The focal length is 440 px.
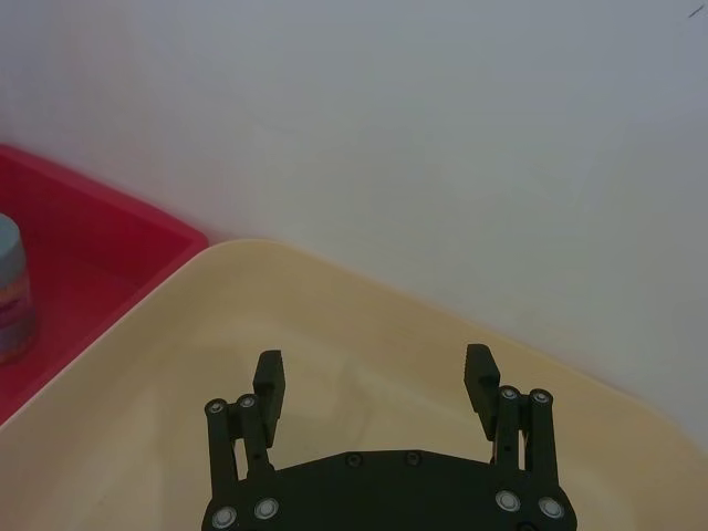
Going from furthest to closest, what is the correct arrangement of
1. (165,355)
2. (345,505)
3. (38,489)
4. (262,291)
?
(262,291) → (165,355) → (38,489) → (345,505)

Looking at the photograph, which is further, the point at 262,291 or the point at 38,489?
the point at 262,291

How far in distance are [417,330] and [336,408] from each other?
0.244 feet

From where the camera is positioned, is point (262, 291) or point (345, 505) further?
point (262, 291)

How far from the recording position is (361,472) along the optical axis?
10.7 cm

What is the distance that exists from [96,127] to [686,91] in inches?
13.83

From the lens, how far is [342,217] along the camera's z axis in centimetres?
29.2

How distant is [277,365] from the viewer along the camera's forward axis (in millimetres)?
162

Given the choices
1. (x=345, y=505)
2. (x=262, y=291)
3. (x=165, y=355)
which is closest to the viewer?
(x=345, y=505)

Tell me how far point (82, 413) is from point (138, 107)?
0.646ft

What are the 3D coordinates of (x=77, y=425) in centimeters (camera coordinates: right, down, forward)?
(-13.2, 7.6, 20.4)

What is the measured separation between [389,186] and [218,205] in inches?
5.01

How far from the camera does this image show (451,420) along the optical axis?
305mm

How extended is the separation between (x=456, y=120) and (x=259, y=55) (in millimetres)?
118

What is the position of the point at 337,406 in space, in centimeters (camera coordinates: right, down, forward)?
(-1.2, 9.3, 28.7)

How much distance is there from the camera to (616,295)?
26.5 centimetres

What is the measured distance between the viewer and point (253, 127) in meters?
0.276

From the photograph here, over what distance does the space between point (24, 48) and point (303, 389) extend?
0.941 feet

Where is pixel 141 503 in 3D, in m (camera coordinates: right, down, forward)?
(-0.109, 0.121, 0.219)

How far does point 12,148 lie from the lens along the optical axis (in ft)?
0.917

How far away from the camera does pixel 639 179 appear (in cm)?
22.4

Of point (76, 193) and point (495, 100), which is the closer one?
point (495, 100)

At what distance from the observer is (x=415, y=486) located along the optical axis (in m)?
0.103
